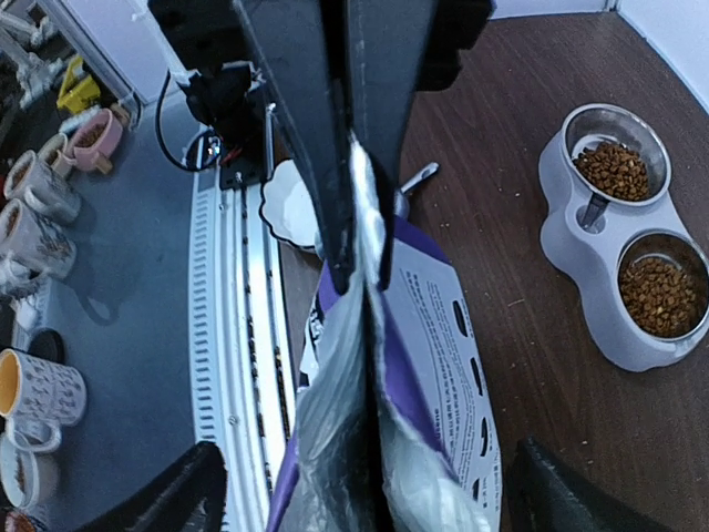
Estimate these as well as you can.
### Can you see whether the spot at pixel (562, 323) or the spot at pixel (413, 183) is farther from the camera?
The spot at pixel (413, 183).

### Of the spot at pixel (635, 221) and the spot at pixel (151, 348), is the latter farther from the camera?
Yes.

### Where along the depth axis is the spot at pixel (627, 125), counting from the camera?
13.9 in.

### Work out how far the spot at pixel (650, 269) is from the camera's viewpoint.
12.6 in.

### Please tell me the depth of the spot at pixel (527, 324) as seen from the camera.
13.8 in.

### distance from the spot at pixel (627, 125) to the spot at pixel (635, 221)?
5.3 in.

